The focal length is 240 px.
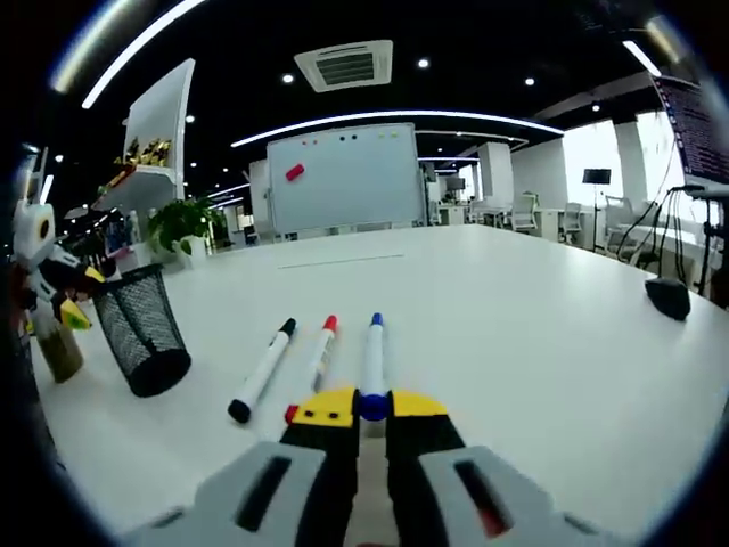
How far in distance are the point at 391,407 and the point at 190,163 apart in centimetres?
597.9

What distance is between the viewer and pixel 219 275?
54.4cm

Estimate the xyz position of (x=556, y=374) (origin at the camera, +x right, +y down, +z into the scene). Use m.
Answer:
(0.124, 0.070, 0.119)

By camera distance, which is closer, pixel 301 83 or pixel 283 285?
pixel 283 285

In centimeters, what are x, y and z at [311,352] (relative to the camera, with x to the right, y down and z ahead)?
(-5.5, 6.8, 19.1)

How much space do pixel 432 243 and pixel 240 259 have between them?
2.124 feet

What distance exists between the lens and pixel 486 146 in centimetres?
534.1

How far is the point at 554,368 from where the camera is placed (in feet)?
0.413

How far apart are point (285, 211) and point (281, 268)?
3.107 feet

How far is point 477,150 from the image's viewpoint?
19.043 ft

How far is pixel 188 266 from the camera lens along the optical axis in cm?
77.8

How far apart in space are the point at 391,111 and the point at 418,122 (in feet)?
4.130

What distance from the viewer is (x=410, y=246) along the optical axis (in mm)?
619

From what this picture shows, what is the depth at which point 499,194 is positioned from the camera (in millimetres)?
5595

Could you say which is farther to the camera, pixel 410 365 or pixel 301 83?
pixel 301 83

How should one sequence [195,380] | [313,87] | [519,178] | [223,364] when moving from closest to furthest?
1. [195,380]
2. [223,364]
3. [313,87]
4. [519,178]

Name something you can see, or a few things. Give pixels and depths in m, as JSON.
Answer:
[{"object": "blue marker", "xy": [375, 362], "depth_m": 0.141}, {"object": "red marker", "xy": [324, 350], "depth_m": 0.170}, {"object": "whiteboard", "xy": [344, 178], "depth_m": 1.292}]

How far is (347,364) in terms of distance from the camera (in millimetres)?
173
